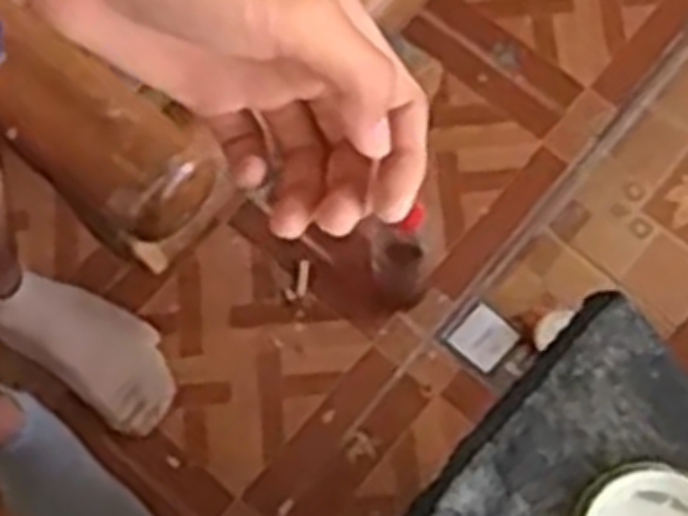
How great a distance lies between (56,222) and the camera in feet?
4.613

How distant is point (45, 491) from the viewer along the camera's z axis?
1295 millimetres

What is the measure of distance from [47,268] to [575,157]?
1.934ft

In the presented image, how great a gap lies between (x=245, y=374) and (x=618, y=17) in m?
0.591

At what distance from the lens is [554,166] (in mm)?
1426

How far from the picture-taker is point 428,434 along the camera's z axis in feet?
4.405

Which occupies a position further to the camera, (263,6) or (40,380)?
(40,380)

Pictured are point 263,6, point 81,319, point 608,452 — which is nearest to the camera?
point 263,6

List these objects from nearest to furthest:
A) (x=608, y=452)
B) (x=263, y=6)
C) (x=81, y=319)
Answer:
(x=263, y=6)
(x=608, y=452)
(x=81, y=319)

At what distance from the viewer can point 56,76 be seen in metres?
1.049

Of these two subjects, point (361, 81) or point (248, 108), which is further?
point (248, 108)

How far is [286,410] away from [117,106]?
437mm

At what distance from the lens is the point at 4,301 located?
1.299 m

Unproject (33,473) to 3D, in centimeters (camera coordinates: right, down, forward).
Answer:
(-31.0, 21.5, 129.4)

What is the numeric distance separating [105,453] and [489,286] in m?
0.442

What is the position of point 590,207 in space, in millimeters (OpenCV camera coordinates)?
(277, -57, 1449)

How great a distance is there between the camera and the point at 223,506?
1.314m

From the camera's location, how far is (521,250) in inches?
55.58

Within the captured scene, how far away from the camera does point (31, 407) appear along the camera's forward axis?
51.02 inches

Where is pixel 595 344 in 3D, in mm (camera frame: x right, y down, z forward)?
(166, 57, 848)

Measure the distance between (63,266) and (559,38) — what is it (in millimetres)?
610

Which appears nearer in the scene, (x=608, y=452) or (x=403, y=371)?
(x=608, y=452)

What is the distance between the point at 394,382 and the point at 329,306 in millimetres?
106
